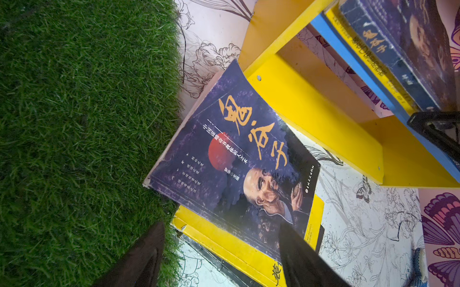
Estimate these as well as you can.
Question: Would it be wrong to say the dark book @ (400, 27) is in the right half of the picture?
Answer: no

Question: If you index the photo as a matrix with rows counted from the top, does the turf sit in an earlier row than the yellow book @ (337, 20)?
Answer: no

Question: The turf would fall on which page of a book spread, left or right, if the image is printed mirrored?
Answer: right

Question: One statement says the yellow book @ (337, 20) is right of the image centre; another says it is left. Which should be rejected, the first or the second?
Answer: the second

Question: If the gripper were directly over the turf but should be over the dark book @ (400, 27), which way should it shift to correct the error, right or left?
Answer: right

